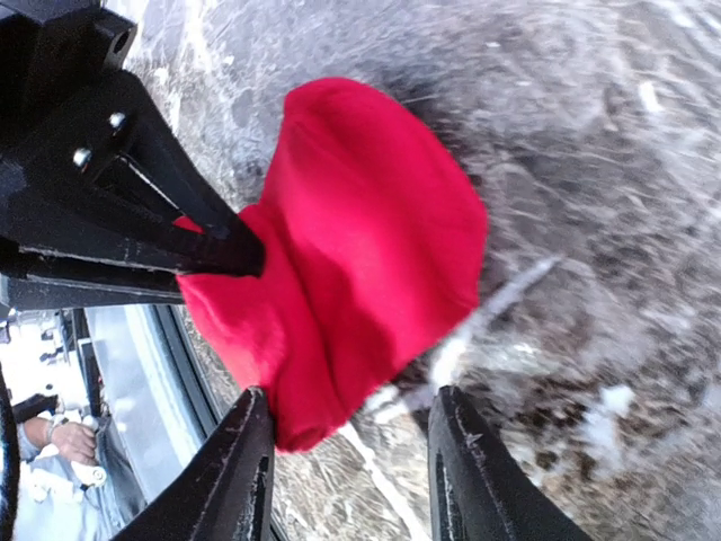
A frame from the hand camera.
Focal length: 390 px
### Point (x=157, y=370) and point (x=450, y=149): which one is nearer to the camera?
A: point (x=157, y=370)
B: point (x=450, y=149)
B

### What's the z-distance of point (x=163, y=375) from the camera?
A: 24.8 centimetres
B: 14.0 centimetres
A

### Please report the distance between the lens and point (x=265, y=237).
A: 11.6 centimetres
B: 28.0 centimetres
C: 18.1 centimetres
D: 7.5 centimetres
A

### What's the z-distance of point (x=455, y=198) from the camera?
A: 29.1 centimetres
B: 18.9 centimetres
C: 12.2 centimetres
D: 7.9 centimetres
D

### Can you see whether point (x=605, y=436) or point (x=374, y=140) is farther from the camera?
A: point (x=374, y=140)
B: point (x=605, y=436)
A

